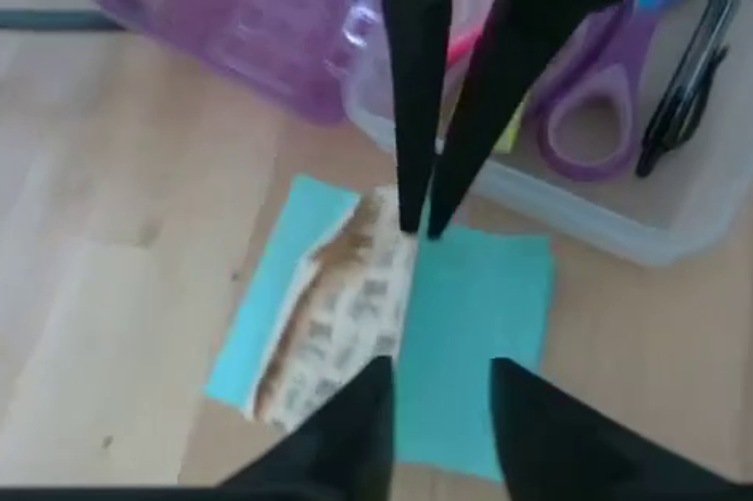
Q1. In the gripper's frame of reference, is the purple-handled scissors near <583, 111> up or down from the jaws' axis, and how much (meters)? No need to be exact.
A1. Up by 0.05 m.

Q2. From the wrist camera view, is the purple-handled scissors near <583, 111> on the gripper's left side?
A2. Nope.

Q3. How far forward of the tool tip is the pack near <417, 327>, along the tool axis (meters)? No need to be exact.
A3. 0.07 m.

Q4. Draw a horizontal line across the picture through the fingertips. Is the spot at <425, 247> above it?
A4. Yep.

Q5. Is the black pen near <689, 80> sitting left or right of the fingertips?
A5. Right.

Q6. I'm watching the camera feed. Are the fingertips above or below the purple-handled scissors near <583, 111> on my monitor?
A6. Below.

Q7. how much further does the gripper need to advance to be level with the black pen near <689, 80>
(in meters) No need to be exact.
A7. 0.10 m.

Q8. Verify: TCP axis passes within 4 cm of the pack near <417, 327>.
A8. Yep.

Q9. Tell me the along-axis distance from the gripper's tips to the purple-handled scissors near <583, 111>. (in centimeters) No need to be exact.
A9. 11 cm.

